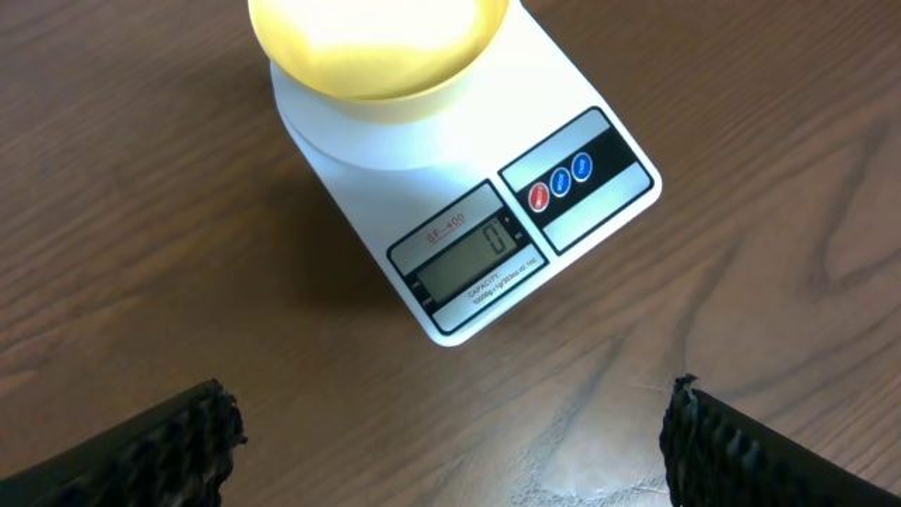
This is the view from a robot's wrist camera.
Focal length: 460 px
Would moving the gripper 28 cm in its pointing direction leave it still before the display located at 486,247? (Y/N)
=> N
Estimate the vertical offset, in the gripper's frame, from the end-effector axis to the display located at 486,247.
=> The up/down move of the end effector in its own frame that lines it up with the display located at 486,247 is 3.0 cm down.
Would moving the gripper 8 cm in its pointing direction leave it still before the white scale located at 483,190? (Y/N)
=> Y
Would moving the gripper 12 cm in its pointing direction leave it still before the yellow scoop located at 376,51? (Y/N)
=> Y
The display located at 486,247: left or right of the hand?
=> Pretty sure it's right.
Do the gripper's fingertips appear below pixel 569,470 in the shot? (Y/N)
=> N.
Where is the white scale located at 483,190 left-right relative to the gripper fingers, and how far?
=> About 1.6 cm to the right, I think.
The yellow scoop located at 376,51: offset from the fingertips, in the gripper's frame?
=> You'd move 4.0 cm to the left, 6.3 cm up and 18.9 cm forward.
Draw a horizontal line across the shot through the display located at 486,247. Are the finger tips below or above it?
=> In the shot, the finger tips are below the display located at 486,247.
